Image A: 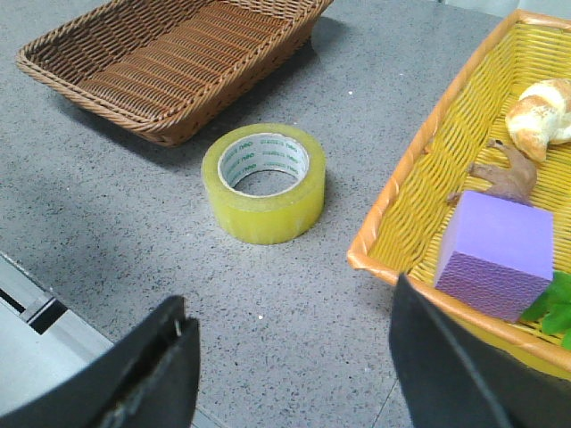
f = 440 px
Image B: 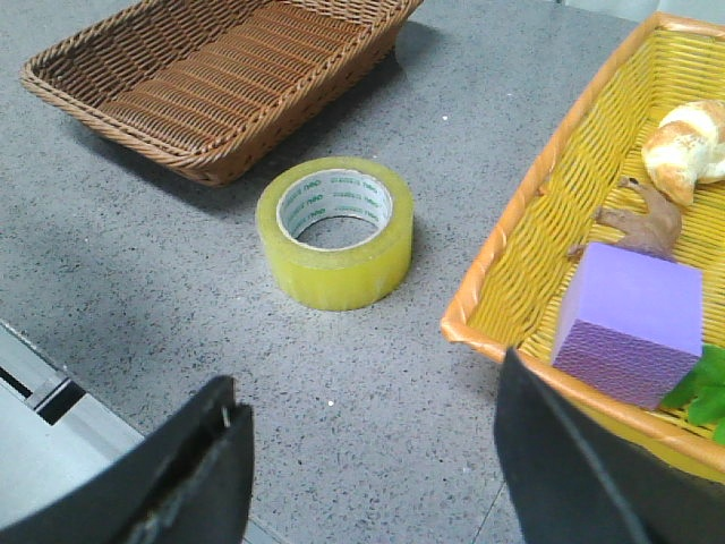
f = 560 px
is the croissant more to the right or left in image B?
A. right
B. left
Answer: A
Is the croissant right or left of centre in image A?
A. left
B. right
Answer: B
